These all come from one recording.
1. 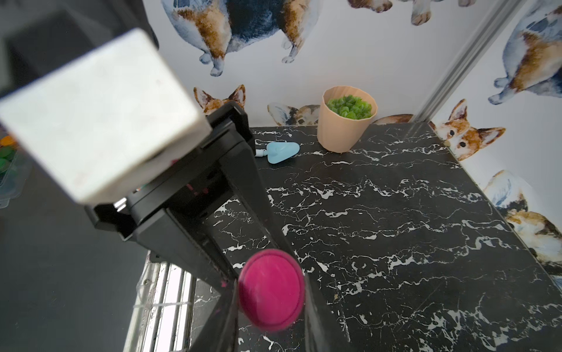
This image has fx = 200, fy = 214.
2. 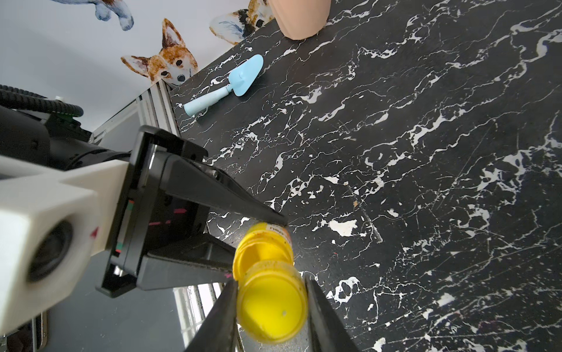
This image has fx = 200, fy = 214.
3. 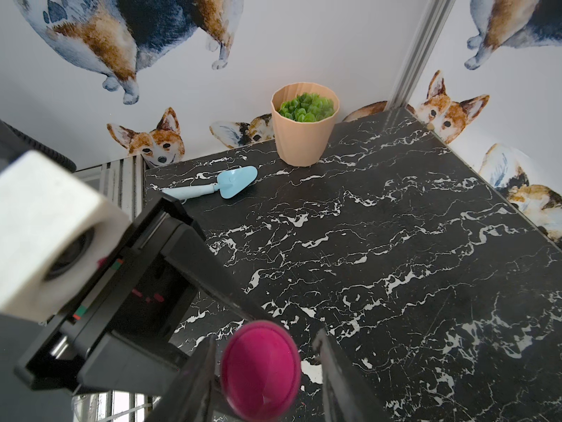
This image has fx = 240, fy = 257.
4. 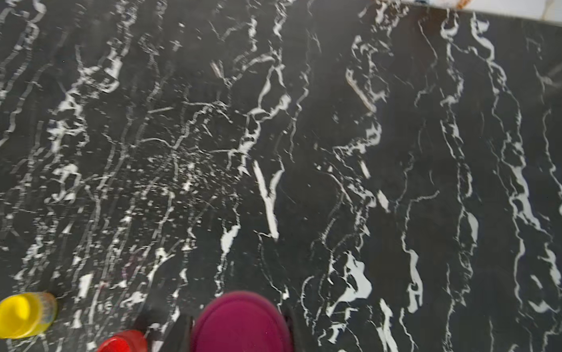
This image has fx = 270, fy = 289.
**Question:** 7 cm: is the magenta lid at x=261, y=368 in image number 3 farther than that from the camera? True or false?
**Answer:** true

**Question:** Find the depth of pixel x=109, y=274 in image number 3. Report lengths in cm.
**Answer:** 11.6 cm

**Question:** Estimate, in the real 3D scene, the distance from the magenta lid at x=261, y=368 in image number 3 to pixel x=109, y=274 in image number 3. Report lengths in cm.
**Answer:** 8.8 cm

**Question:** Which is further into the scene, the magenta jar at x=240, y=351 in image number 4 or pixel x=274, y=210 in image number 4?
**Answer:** pixel x=274, y=210 in image number 4

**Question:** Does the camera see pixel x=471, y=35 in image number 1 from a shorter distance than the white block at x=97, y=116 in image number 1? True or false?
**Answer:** false

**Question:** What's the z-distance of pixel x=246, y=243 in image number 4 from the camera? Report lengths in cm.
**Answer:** 26.0 cm

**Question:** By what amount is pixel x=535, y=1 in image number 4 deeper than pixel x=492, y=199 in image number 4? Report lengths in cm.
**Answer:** 10.6 cm

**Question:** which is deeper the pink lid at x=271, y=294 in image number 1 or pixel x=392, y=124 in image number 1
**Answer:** pixel x=392, y=124 in image number 1

